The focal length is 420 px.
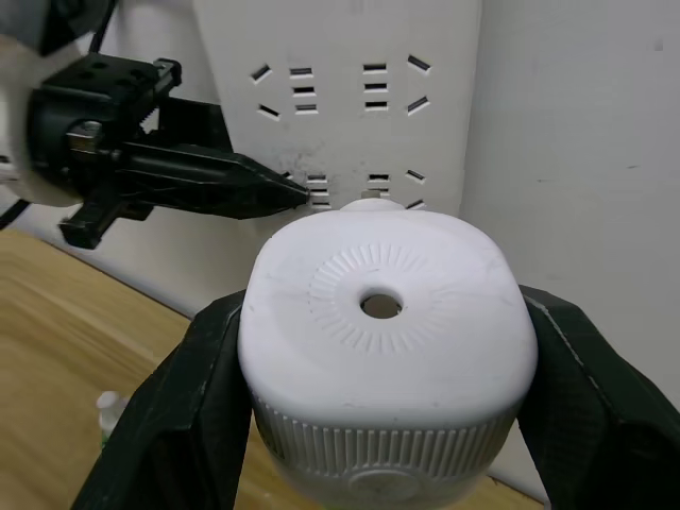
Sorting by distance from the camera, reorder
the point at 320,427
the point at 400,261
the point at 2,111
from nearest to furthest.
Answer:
the point at 320,427, the point at 400,261, the point at 2,111

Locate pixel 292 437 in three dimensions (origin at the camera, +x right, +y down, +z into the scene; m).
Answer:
(-0.008, 0.031, 0.068)

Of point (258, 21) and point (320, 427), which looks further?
point (258, 21)

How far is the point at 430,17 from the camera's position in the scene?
0.130m

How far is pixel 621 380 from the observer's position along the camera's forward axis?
0.061 metres

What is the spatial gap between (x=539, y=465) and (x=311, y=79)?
0.134 meters

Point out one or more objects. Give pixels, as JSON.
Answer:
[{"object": "white mosquito repellent heater", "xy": [383, 320]}]

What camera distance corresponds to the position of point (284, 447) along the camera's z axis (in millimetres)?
72

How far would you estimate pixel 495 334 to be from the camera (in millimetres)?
72

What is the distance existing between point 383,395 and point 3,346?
491mm

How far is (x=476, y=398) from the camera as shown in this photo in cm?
6.4

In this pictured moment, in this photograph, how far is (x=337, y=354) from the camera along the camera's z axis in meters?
0.069

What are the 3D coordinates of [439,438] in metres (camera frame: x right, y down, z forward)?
(0.015, 0.029, 0.064)

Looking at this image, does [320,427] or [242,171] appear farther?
[242,171]

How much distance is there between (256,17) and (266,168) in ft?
0.175

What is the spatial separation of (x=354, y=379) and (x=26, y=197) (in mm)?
161

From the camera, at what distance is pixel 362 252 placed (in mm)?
89

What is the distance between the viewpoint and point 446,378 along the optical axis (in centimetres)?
6.6
